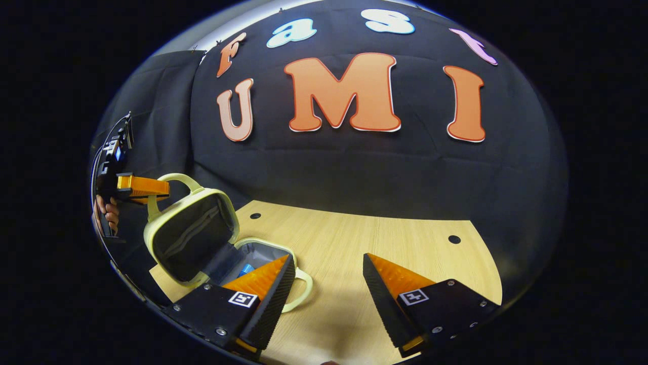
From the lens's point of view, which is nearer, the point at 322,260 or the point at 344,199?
the point at 322,260

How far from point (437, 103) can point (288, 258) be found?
1.752ft

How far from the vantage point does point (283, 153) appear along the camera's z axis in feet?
1.90

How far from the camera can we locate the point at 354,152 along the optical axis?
49.4cm

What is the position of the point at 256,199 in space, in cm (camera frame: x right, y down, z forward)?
(-36.1, 7.0, 78.4)

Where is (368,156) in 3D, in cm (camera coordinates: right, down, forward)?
(12.9, -10.8, 48.8)

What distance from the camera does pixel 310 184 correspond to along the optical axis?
2.042ft

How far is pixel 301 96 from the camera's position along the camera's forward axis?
448 millimetres

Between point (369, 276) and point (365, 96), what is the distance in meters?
0.48

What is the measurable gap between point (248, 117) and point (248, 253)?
569mm

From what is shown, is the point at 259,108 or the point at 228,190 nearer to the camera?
the point at 259,108

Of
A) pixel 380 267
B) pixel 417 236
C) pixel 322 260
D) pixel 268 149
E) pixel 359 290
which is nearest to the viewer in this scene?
pixel 380 267

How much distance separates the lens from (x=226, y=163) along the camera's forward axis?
70.7 centimetres

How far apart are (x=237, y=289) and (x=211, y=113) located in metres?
0.91

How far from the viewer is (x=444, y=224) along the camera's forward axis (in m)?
0.51

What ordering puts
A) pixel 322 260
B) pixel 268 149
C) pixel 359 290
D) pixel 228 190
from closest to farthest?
pixel 359 290 < pixel 322 260 < pixel 268 149 < pixel 228 190

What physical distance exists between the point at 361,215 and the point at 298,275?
0.38 m

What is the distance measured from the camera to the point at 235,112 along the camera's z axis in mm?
555

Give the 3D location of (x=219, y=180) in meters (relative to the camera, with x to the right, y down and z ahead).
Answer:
(-0.613, -0.048, 0.787)

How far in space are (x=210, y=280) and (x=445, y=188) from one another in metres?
0.78

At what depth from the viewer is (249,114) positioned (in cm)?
53.6

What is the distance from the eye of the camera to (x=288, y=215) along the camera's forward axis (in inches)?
26.69

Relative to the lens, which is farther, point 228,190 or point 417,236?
point 228,190
